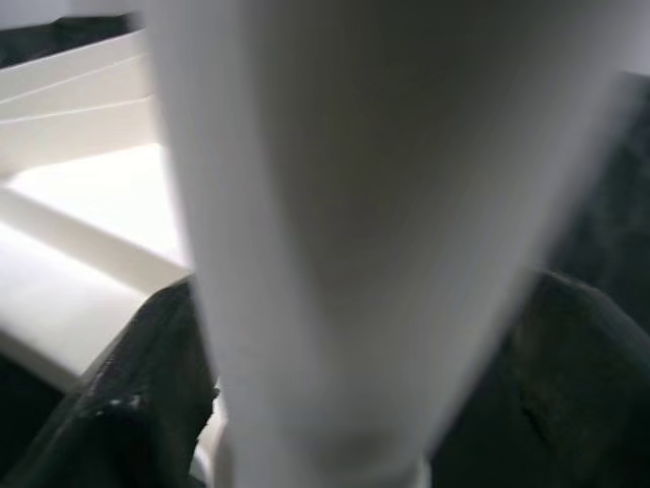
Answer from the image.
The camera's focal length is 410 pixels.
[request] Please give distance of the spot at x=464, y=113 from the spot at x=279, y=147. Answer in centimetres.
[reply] 3.2 cm
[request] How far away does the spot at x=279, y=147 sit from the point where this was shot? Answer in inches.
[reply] 2.9 in
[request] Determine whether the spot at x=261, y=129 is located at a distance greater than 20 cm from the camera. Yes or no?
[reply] No
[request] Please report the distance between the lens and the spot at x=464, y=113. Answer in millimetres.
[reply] 68 mm
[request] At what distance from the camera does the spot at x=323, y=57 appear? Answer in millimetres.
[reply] 65 mm
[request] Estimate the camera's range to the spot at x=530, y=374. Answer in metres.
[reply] 0.077 m
